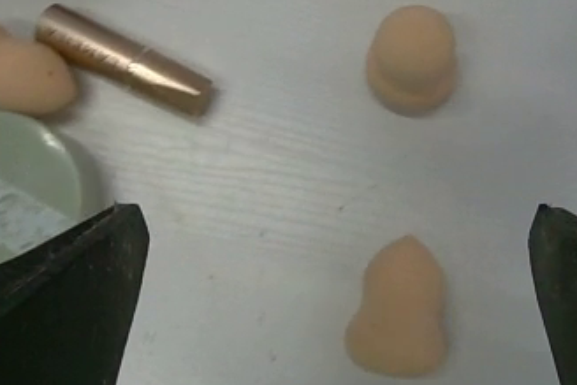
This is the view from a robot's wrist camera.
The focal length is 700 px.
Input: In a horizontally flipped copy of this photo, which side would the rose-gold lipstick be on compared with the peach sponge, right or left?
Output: right
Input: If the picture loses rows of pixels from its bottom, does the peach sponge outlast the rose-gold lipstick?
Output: no
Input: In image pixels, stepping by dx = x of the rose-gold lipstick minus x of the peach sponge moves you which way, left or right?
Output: left
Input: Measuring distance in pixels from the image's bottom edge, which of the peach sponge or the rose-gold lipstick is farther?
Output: the rose-gold lipstick
